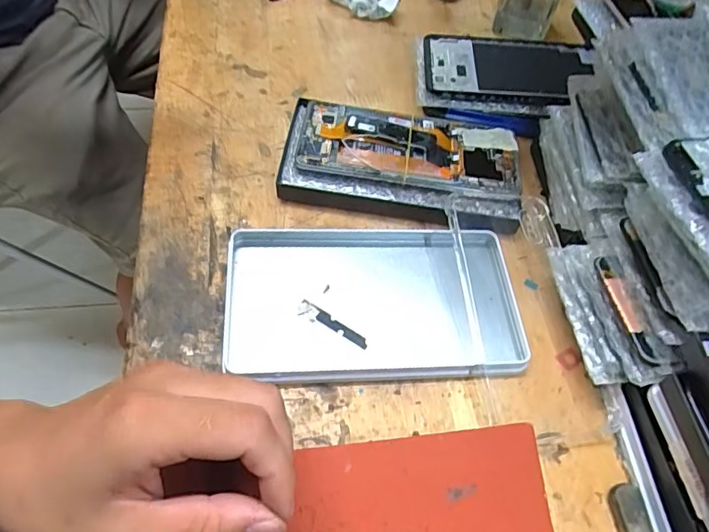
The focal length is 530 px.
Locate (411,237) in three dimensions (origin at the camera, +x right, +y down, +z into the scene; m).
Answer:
(0.039, -0.019, 0.360)

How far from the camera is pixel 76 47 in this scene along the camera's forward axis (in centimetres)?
63.7

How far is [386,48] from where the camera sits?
464mm

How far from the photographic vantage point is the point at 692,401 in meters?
0.258

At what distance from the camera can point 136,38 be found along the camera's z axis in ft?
2.480

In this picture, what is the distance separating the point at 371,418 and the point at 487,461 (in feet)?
0.218

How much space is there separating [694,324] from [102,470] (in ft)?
0.894

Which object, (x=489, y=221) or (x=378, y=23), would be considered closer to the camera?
(x=489, y=221)

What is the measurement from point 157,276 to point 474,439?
21.3 cm

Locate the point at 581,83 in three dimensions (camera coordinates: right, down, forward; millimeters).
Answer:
(149, -120, 345)

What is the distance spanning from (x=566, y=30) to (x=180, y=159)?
1.296 feet

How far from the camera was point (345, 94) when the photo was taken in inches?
17.39

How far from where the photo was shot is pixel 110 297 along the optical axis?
104.9cm

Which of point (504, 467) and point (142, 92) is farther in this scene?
point (142, 92)

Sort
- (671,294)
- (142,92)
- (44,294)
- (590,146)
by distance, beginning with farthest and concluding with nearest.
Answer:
(44,294) > (142,92) > (590,146) > (671,294)

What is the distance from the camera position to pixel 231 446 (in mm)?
208

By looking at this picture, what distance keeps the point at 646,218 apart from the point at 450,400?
0.148 m

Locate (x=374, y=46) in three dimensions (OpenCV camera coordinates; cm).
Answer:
(1.8, -19.5, 46.9)

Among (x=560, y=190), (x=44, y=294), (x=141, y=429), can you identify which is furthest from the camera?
(x=44, y=294)

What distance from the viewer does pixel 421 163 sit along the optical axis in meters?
0.377

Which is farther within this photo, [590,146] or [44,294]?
[44,294]

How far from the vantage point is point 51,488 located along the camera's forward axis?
20.7 centimetres

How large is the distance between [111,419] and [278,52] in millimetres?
352
